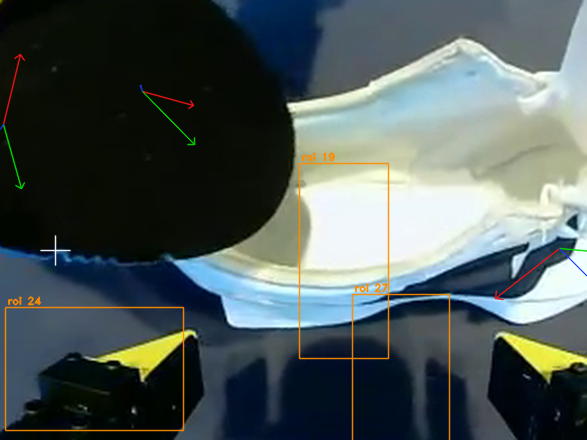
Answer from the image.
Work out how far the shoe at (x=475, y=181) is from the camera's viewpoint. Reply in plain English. 7.9 inches.
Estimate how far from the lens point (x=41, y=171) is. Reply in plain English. Somewhere near 2.8 inches.
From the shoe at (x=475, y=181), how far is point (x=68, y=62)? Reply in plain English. Around 7.6 inches, point to point.
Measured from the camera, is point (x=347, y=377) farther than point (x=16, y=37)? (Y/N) Y.
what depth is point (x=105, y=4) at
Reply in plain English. Somewhere near 3.0 inches.
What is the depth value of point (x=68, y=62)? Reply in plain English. Roughly 2.9 inches from the viewpoint.
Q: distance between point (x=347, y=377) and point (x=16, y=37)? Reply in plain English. 7.9 inches
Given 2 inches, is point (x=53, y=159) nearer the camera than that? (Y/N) N.
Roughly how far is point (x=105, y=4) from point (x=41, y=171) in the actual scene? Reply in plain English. That's roughly 1.5 inches.
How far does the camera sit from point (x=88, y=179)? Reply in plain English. That's 3.0 inches.
